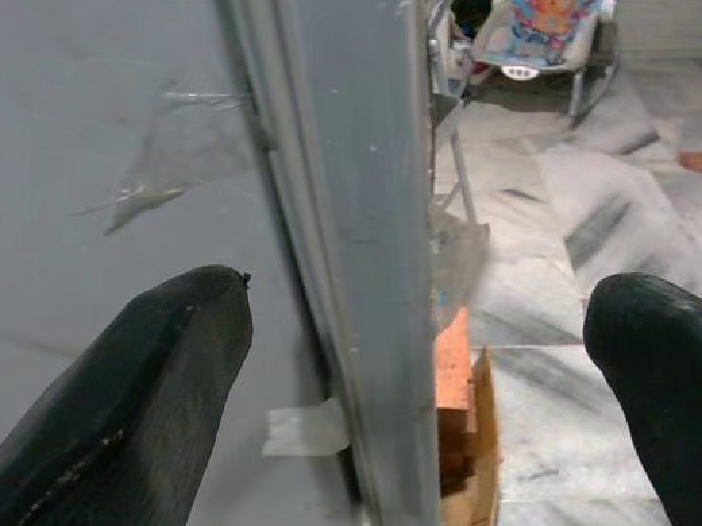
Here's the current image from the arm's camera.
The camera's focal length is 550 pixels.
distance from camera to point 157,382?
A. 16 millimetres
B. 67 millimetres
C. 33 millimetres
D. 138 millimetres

B.

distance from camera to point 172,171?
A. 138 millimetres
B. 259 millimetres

A.

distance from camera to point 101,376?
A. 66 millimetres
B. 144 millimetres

A.

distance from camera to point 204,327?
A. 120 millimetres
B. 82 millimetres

B.

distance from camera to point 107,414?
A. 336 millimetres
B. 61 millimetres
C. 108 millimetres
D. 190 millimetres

B.

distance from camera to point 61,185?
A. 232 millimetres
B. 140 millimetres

B.

